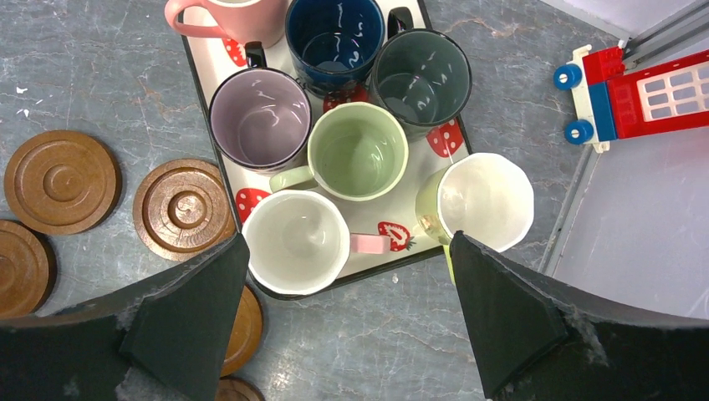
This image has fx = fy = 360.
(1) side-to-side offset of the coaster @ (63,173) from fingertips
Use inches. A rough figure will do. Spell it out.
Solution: left: twelve inches
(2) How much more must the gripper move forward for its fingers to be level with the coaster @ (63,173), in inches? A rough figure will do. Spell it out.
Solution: seven inches
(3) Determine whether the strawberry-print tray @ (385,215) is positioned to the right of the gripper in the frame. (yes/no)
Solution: yes
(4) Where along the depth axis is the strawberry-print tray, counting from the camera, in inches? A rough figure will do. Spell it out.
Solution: sixteen inches
